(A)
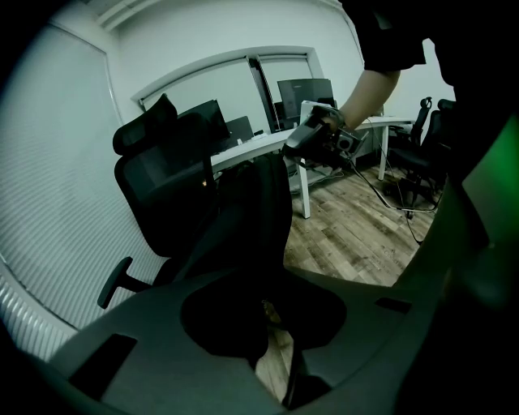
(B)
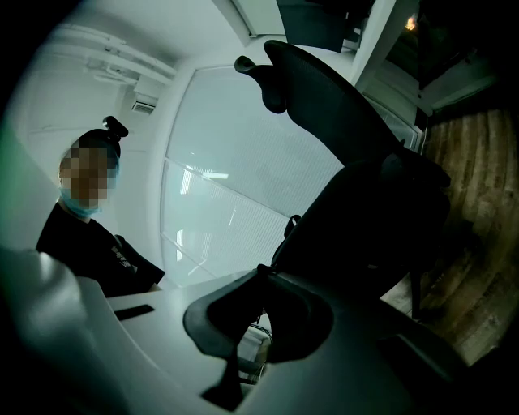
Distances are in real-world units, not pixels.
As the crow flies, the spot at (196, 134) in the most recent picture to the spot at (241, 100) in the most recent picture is 23.4 inches.
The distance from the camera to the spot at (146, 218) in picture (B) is 71.1 inches.
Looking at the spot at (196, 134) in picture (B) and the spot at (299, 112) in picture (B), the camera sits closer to the spot at (299, 112) in picture (B).
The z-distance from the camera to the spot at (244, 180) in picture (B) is 41.9 inches.
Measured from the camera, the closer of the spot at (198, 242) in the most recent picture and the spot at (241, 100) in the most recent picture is the spot at (241, 100) in the most recent picture.
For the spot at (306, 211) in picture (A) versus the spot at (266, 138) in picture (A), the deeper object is the spot at (306, 211) in picture (A).
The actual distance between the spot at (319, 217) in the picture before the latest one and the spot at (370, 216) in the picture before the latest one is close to 19.9 inches.
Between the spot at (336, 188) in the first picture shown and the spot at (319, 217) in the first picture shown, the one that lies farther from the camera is the spot at (336, 188) in the first picture shown.
